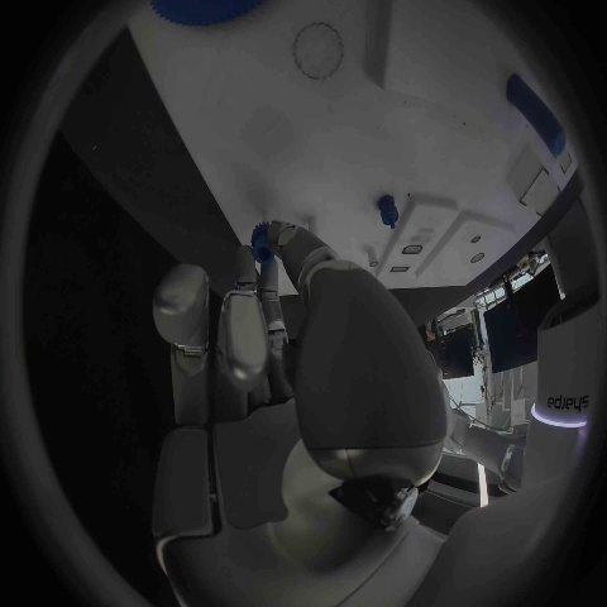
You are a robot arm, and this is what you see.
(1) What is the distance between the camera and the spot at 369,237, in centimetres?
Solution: Roughly 15.9cm.
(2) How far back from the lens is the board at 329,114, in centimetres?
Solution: Roughly 7.0cm.
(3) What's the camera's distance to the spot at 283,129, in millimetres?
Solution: Close to 78mm.
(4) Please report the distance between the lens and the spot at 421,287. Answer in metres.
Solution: About 0.259m from the camera.
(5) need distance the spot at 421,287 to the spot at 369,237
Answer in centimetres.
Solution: 18.1cm
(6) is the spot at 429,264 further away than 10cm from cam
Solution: Yep.
